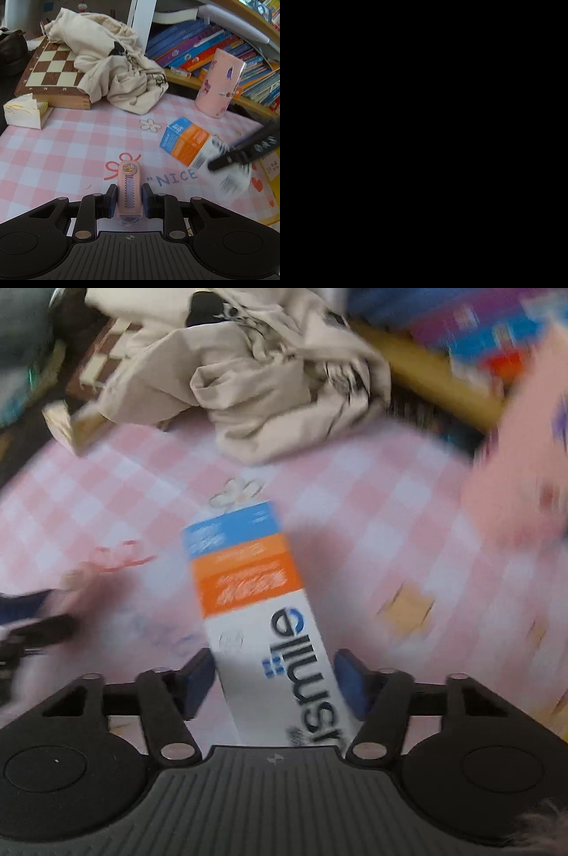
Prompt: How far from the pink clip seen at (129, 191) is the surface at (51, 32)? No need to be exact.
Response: 27 cm

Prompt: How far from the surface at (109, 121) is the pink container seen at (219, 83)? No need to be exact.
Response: 26 cm

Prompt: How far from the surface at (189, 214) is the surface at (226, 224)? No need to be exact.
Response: 3 cm

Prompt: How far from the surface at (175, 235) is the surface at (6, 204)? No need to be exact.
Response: 18 cm

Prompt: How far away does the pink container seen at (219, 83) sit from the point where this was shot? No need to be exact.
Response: 32 cm

